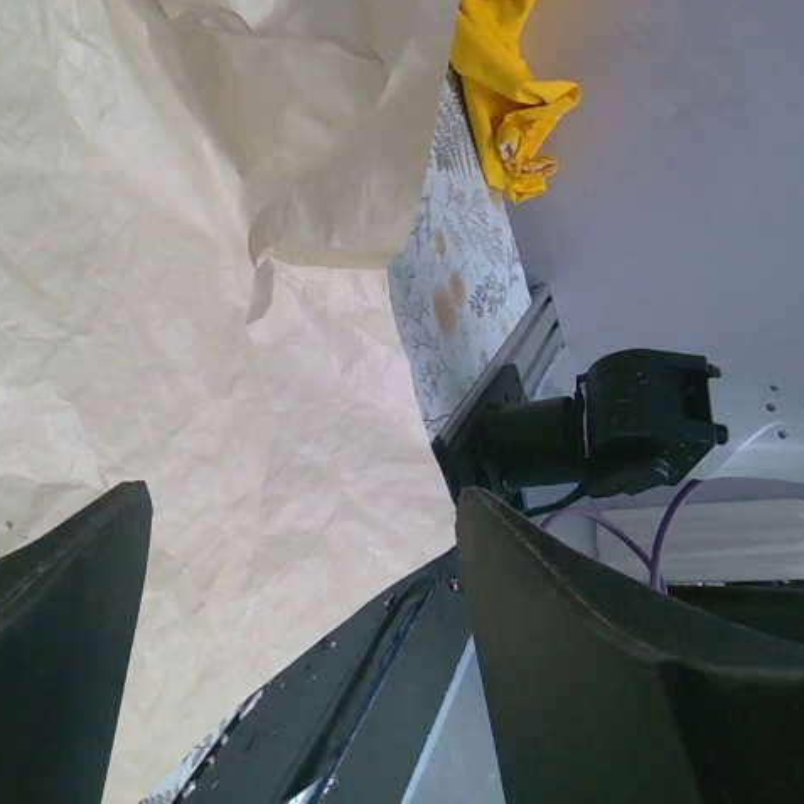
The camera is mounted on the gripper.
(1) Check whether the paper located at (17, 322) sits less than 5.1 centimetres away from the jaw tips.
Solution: no
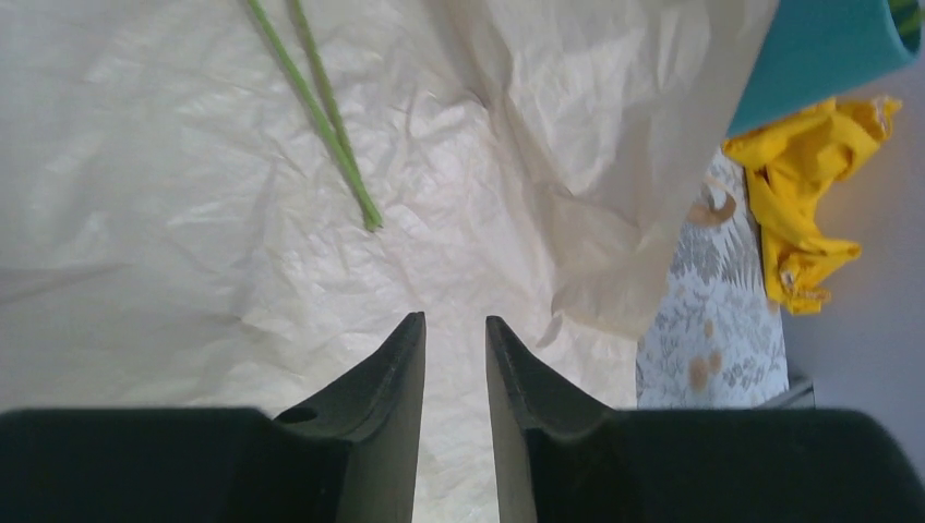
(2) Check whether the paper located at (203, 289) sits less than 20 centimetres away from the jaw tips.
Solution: yes
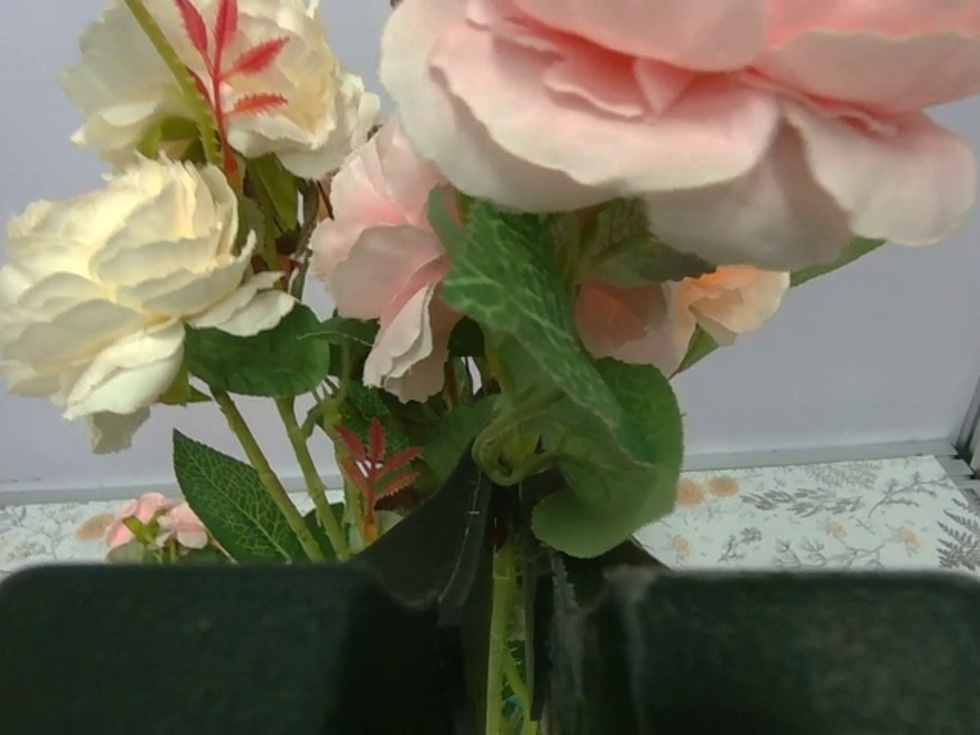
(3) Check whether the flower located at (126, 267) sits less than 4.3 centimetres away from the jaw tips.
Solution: no
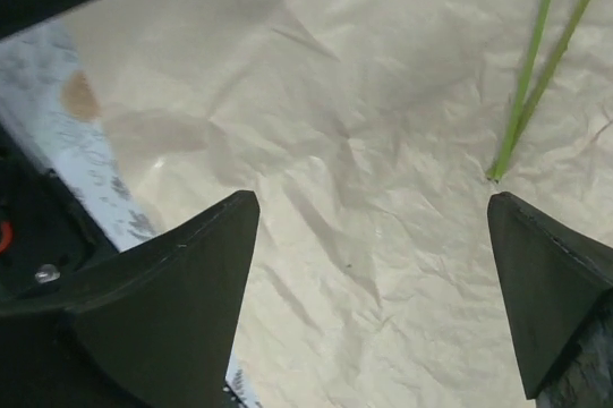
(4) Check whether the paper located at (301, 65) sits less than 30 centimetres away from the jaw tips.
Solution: yes
